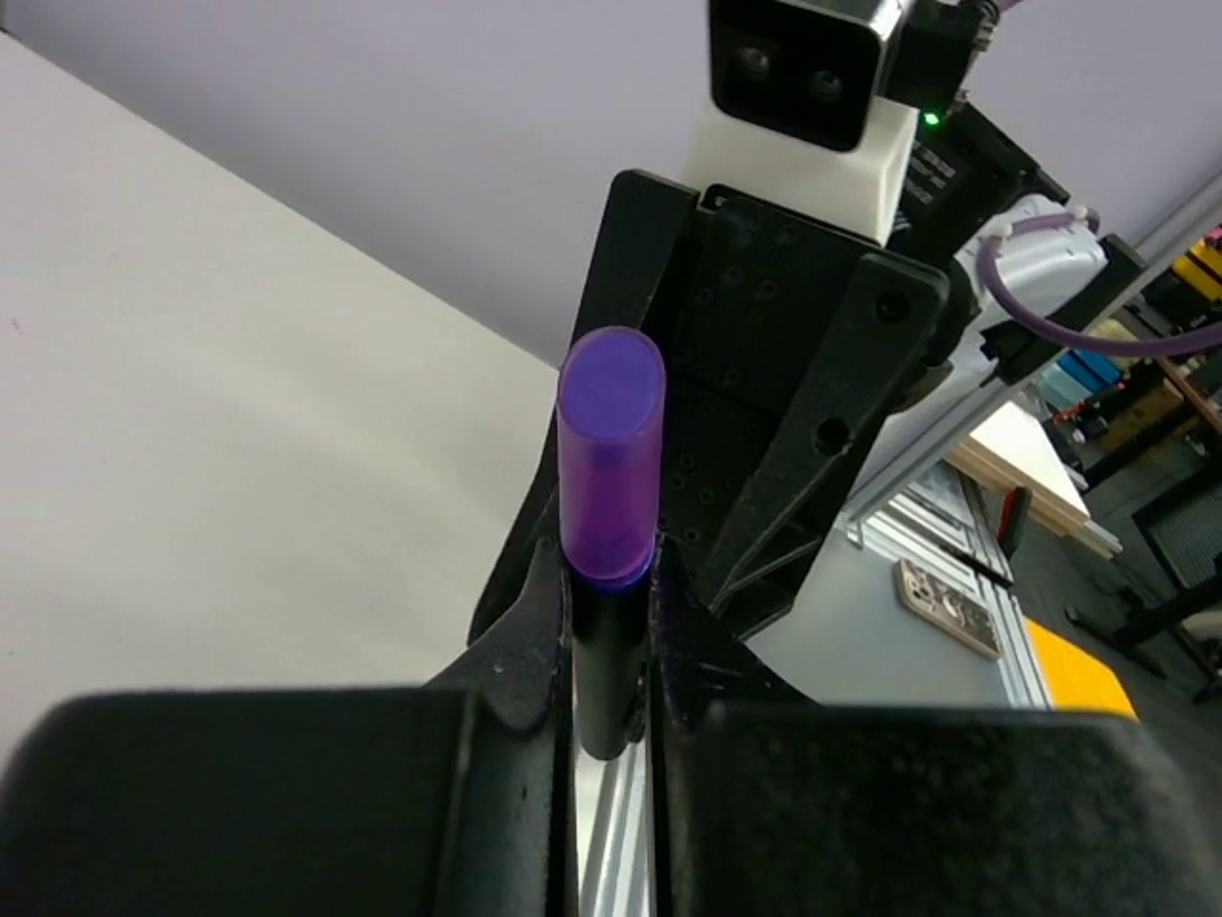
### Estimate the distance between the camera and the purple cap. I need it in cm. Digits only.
11.0

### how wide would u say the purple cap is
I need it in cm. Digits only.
1.5

